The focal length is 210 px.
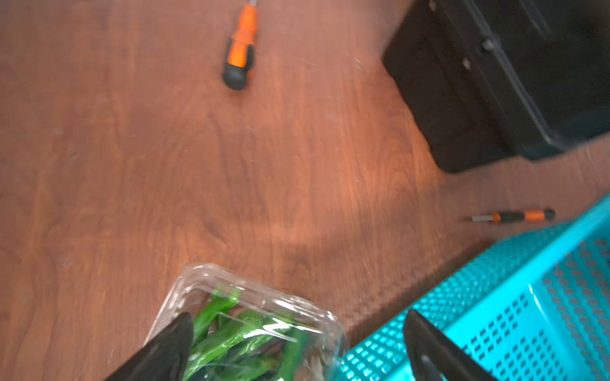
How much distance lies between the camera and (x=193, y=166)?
224 mm

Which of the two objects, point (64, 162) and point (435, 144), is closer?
point (64, 162)

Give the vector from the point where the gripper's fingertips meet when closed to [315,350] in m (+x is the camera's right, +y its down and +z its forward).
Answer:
(0.013, 0.087, 0.104)

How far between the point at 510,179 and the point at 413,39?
234 millimetres

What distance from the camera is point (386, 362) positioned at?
0.515 feet

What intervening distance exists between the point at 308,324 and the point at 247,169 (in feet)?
0.529

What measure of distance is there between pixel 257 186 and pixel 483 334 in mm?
306

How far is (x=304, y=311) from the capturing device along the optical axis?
0.214 meters

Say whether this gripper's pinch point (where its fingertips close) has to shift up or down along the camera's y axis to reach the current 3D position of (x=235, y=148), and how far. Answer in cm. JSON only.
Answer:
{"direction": "up", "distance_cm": 9.7}

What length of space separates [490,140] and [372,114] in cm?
12.6

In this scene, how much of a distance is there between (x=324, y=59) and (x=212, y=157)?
187 millimetres

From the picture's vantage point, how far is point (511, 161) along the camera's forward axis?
0.310 m

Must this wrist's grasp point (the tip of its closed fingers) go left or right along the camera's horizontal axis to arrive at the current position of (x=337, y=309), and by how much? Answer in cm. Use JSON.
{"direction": "right", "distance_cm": 3.7}

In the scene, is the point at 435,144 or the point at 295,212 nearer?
the point at 295,212

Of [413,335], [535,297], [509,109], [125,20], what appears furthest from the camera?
[535,297]

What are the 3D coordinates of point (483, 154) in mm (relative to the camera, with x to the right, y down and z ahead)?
(191, -39, 223)

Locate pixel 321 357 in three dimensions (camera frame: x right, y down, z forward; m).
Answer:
(0.018, 0.142, 0.197)

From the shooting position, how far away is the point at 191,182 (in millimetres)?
221

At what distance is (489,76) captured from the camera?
0.613 feet

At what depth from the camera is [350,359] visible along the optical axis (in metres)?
0.189

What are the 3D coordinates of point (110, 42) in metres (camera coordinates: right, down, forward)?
(-0.207, -0.153, 0.230)

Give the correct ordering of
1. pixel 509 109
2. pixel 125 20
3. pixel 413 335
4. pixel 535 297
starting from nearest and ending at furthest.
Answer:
pixel 413 335 < pixel 509 109 < pixel 125 20 < pixel 535 297

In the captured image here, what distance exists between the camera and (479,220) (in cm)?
28.1

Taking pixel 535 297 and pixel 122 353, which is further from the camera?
pixel 535 297

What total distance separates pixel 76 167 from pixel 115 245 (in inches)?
3.17

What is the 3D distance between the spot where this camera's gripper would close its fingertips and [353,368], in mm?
122

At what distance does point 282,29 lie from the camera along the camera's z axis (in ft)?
0.903
